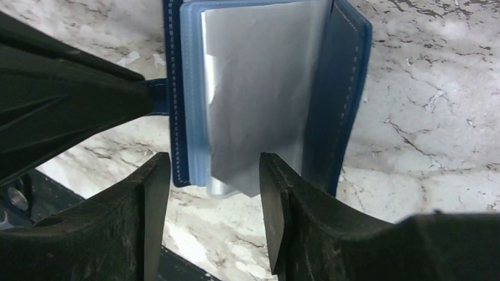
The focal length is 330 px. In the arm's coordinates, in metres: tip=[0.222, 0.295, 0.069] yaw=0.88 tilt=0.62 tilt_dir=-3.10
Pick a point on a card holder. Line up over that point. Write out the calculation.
Card holder: pixel (337, 67)
Where the gripper would land: (222, 151)
Gap right in the image ≈ 0.046 m
Gap up in the image ≈ 0.045 m
Image right, in the arm's axes = (cos(yaw), sin(yaw)) = (cos(0.88), sin(0.88)) = (0.637, 0.771)
Image up, in the arm's axes = (-sin(yaw), cos(yaw)) = (-0.771, 0.637)
Move = gap right · image right + gap up · image up = 0.046 · (0.637, 0.771) + 0.045 · (-0.771, 0.637) = (-0.005, 0.064) m
Goal = tip + move = (0.222, 0.295) + (-0.005, 0.064) = (0.217, 0.359) m
Length of the move = √((-0.005)² + 0.064²) = 0.064 m
Lined up already (within 0.02 m)? 0.064 ≥ 0.02, so no
